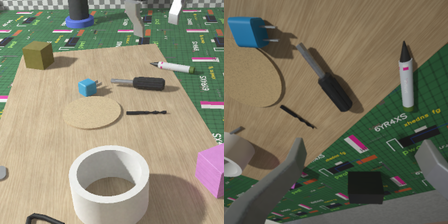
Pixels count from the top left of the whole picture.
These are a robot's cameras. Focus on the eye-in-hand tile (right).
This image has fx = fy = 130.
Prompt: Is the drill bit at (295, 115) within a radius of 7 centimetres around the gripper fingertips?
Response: no

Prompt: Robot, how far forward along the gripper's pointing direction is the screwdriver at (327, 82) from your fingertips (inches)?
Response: Approximately 3.6 inches.

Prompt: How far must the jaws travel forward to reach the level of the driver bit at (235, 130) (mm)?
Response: 111 millimetres or so.

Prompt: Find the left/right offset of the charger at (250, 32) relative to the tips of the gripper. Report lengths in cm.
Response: That's 11.2 centimetres to the left.

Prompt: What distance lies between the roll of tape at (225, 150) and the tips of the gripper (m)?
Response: About 0.281 metres straight-line.

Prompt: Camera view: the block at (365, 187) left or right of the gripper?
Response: right

